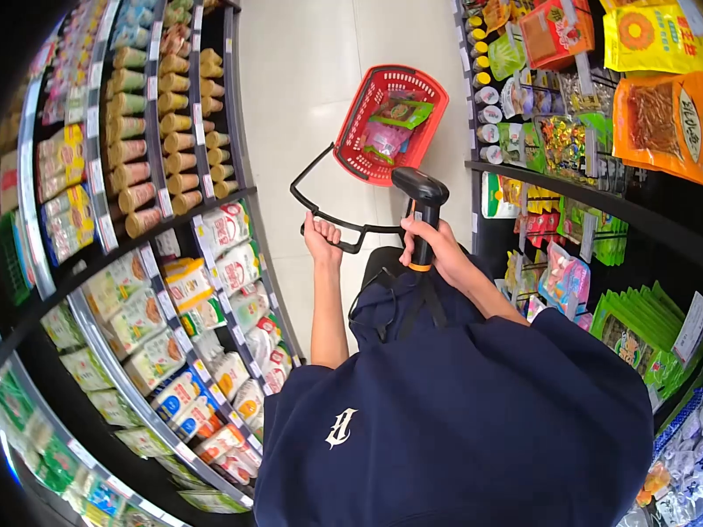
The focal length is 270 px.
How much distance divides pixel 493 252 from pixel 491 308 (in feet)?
3.804

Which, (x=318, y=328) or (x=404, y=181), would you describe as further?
(x=318, y=328)

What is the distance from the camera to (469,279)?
37.8 centimetres

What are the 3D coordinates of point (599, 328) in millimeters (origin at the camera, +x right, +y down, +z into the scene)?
(519, 130, 379)

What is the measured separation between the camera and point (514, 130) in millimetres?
767

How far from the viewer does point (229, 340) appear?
1.146 metres

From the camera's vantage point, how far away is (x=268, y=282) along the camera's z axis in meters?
1.504

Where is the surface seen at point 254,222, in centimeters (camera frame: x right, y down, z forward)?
(-55.2, -23.7, 146.2)

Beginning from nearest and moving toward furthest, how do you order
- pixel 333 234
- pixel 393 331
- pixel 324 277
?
pixel 393 331
pixel 324 277
pixel 333 234

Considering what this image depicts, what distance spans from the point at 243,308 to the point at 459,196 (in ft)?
4.096

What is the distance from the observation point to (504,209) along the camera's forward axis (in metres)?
1.078

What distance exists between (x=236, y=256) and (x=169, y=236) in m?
0.376

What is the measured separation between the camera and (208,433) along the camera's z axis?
87.8cm

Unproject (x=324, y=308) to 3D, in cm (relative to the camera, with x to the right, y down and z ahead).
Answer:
(-5.5, 8.8, 52.9)

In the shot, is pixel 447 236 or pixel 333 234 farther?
pixel 333 234

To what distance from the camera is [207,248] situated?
1.007m

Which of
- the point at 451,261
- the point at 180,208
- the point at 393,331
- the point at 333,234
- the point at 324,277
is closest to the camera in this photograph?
the point at 451,261

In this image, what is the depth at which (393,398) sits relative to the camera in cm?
26.1

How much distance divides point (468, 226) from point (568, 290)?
2.427 feet

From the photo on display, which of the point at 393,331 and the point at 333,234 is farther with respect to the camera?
the point at 333,234

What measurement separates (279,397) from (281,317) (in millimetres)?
1245

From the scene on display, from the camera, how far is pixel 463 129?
1132 mm

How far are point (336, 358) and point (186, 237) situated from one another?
84.3 centimetres
